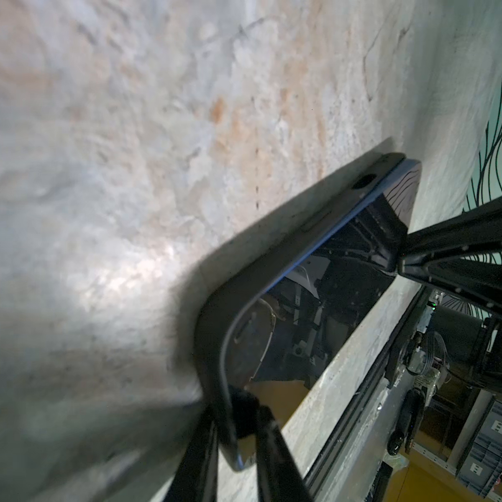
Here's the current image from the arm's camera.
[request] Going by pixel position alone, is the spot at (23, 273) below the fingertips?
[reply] No.
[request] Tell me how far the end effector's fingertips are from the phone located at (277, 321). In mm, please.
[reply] About 36 mm.
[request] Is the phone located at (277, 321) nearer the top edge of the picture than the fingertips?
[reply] Yes.
